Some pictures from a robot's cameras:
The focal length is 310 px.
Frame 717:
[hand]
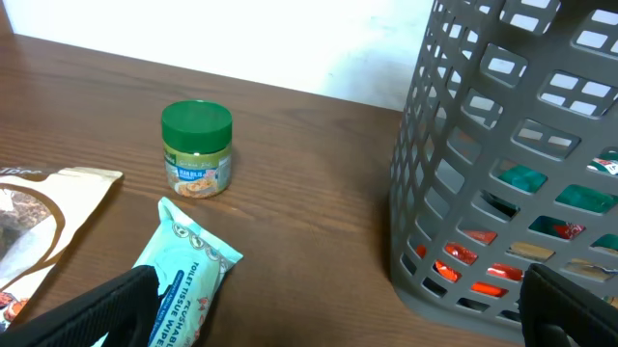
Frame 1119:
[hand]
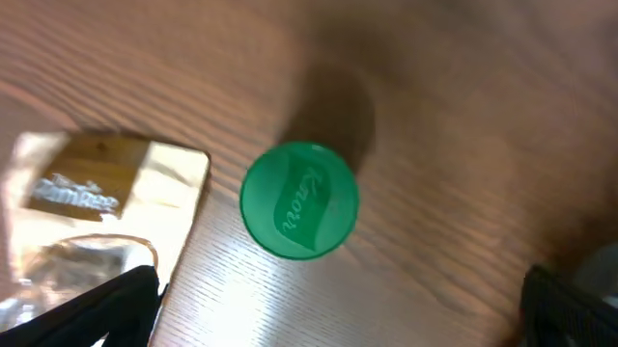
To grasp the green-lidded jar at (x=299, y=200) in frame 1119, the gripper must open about 6.4 cm.
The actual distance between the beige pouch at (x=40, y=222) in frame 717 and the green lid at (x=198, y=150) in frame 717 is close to 13.7 cm.
